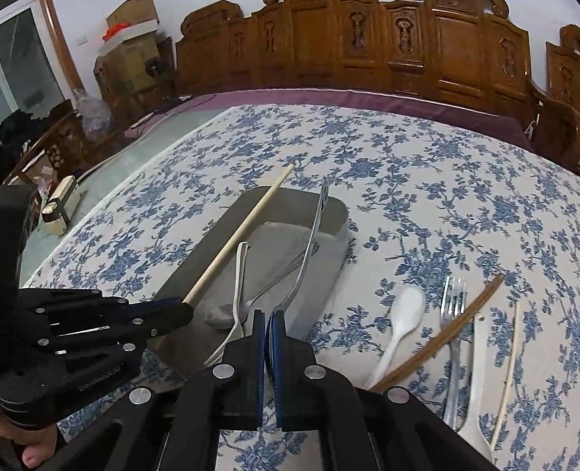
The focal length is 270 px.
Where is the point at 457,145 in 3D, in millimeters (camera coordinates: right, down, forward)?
(323, -177, 419)

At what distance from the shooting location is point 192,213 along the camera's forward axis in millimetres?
376

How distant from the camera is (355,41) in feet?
3.183

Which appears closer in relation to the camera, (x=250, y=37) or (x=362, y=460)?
(x=362, y=460)

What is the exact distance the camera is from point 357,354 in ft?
0.659

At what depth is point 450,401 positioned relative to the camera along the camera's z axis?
0.501 feet

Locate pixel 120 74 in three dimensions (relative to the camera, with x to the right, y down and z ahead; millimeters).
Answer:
(-1130, -1156, 1317)

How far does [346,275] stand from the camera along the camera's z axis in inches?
10.24

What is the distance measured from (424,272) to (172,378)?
0.266m

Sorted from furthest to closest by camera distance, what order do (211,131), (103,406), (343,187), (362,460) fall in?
1. (211,131)
2. (343,187)
3. (103,406)
4. (362,460)

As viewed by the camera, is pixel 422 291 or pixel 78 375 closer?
pixel 78 375

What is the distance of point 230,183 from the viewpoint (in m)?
0.411

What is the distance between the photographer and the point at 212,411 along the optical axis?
5.9 centimetres

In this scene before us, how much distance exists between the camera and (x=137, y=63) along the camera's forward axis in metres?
1.329

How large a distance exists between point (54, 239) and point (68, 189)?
0.431ft

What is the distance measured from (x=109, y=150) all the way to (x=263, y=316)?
6.236 ft

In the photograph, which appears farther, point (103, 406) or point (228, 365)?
point (103, 406)

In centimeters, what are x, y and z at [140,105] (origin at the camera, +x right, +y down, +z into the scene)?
(-97.1, -89.2, 142.0)

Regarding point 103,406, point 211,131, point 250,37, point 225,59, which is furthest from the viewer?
point 225,59

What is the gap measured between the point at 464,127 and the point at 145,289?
1012mm

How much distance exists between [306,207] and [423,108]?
87.6 centimetres

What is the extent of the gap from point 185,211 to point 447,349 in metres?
0.383

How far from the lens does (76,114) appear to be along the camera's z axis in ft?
2.878
